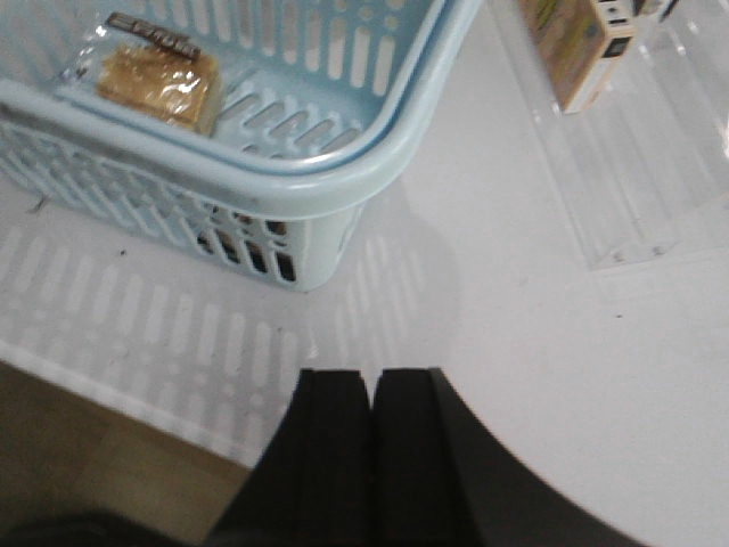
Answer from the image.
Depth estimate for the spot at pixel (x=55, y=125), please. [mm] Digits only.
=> 225
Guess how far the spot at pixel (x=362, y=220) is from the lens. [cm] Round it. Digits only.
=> 43
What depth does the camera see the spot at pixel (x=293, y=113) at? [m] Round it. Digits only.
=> 0.46
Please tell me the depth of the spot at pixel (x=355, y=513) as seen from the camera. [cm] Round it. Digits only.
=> 7
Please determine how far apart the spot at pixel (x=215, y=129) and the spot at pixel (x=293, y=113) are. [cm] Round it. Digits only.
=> 6
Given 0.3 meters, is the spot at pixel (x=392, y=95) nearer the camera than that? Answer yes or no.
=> yes
